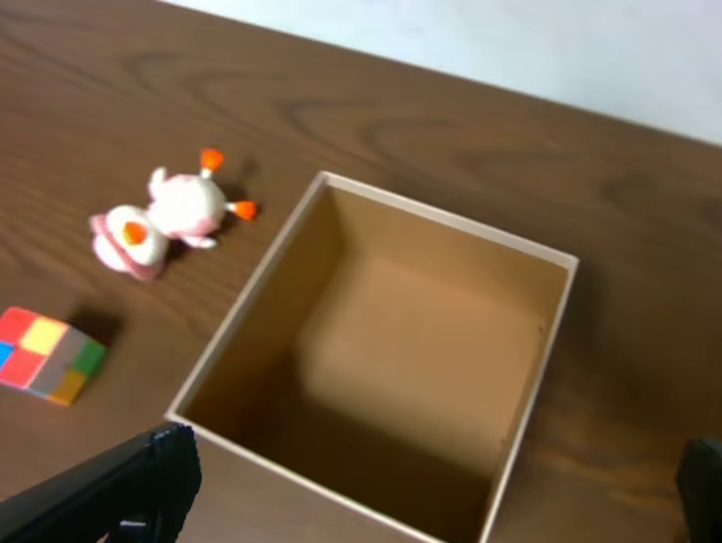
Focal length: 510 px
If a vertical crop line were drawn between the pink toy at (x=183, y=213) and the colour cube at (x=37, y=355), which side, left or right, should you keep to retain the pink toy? Right
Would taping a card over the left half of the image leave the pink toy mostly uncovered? No
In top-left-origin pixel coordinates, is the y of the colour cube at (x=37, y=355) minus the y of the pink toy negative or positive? Positive
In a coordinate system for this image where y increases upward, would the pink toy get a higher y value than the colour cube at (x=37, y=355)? Yes
